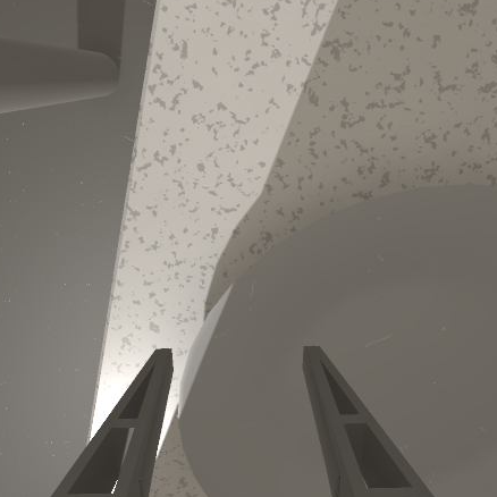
Q1. What is the remaining forward travel for the fingers to reach the plate near [420, 345]?
1. 3.6 centimetres
2. 5.9 centimetres
3. 9.5 centimetres
A1. 3

Q2. sideways move needed to align with the spot at pixel [462, 76]?
1. 9.7 centimetres to the left
2. 9.7 centimetres to the right
A2. 2

Q3. Compute the depth of the spot at pixel [228, 444] in camera coordinates.
1. 33.0 centimetres
2. 23.4 centimetres
3. 46.4 centimetres
4. 65.3 centimetres
A3. 2

Q4. In a straight line, how far is the spot at pixel [229, 441] from the fingertips?
1. 9.1 centimetres
2. 24.4 centimetres
3. 40.0 centimetres
4. 14.9 centimetres
A4. 4

Q5. Across and up/down, how far is the spot at pixel [228, 444] from where the TCP is pointing?
1. 0.4 centimetres to the left and 12.3 centimetres up
2. 0.4 centimetres to the left and 12.3 centimetres down
A5. 2

